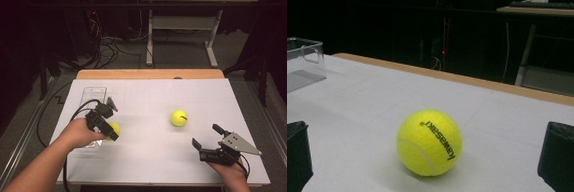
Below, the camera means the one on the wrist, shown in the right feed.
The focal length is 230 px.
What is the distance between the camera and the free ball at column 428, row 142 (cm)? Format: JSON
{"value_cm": 20.7}
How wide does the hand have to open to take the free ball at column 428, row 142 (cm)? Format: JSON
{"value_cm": 6.1}
